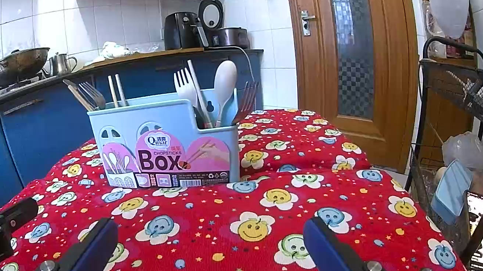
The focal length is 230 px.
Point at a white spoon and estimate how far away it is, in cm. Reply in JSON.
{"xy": [224, 80], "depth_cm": 27.0}
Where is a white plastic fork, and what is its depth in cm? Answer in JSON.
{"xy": [185, 87], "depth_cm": 28.6}
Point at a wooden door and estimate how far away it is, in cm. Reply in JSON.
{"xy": [341, 21], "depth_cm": 106.3}
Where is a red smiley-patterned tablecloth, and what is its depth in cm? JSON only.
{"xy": [245, 193], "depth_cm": 24.0}
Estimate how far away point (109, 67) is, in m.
0.76
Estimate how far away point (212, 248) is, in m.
0.17
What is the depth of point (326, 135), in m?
0.37
